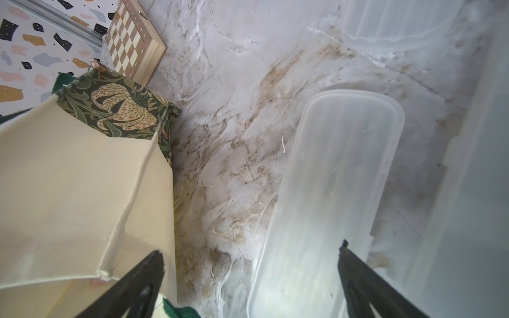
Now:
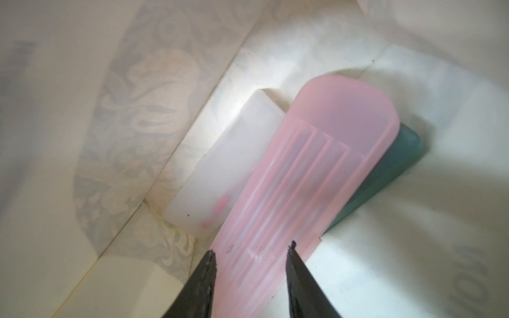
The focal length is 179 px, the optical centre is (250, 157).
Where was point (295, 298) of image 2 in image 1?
on the gripper
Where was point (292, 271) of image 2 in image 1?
on the gripper
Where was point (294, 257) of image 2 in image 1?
on the gripper
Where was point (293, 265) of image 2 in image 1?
on the gripper
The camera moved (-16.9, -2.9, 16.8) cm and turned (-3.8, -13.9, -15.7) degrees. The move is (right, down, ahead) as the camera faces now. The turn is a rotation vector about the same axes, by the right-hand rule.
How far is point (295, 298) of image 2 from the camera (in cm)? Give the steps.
In image 1: it moves with the camera, so can't triangulate
Estimated depth ≈ 8.0 cm
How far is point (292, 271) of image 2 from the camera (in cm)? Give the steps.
In image 1: it moves with the camera, so can't triangulate
Estimated depth ≈ 8.2 cm
